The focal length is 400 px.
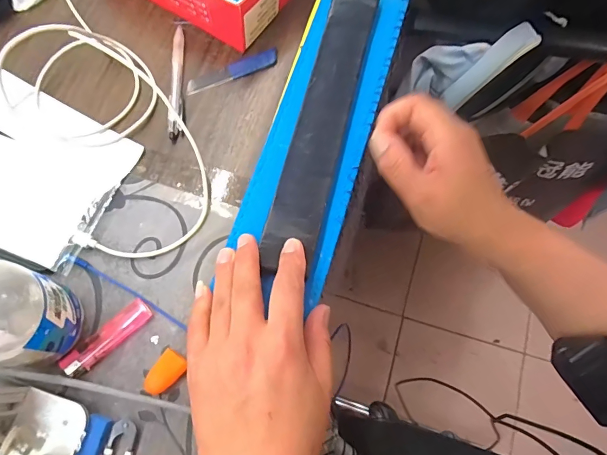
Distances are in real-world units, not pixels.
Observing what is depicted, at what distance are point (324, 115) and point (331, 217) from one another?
8.9cm

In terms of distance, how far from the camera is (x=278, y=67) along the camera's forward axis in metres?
0.426

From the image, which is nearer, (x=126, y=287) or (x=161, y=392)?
(x=161, y=392)

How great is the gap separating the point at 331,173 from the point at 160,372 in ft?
0.683

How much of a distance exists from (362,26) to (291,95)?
0.095 m

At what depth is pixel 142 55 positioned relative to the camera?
42.7 centimetres

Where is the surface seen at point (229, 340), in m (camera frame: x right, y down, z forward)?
(-0.046, 0.070, 0.239)

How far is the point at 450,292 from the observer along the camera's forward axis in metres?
1.022

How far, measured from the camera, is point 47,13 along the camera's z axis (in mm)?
440

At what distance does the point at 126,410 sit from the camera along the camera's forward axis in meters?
0.303

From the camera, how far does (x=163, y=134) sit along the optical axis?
0.392m

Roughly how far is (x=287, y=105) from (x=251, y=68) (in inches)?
4.03

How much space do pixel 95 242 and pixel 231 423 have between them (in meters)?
0.218

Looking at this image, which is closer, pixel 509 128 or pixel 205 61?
pixel 205 61

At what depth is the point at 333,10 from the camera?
15.32 inches

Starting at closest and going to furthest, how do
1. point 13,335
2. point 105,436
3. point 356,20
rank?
1. point 13,335
2. point 105,436
3. point 356,20

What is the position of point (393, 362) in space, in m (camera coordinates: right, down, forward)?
(0.216, 0.325, 0.948)

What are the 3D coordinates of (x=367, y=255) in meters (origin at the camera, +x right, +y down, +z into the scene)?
(0.162, 0.074, 1.024)

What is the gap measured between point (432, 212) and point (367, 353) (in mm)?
725

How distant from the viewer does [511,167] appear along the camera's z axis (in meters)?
0.610

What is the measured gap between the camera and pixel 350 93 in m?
0.353

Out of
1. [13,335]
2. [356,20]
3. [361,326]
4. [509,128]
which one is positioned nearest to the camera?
[13,335]

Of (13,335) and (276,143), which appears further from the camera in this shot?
(276,143)
